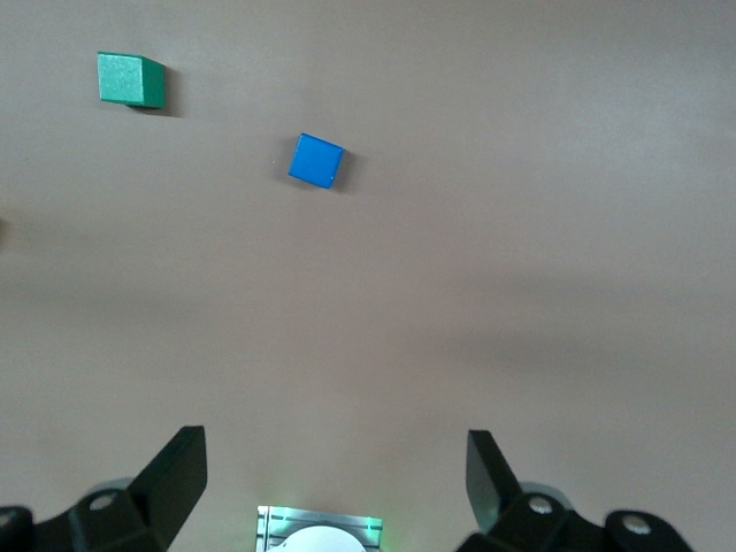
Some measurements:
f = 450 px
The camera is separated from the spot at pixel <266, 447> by 26 in.
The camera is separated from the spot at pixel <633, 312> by 24 in.
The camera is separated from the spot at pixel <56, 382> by 25 in.
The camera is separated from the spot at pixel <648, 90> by 21 in.
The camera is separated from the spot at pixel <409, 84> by 21 in.
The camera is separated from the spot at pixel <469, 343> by 24 in.
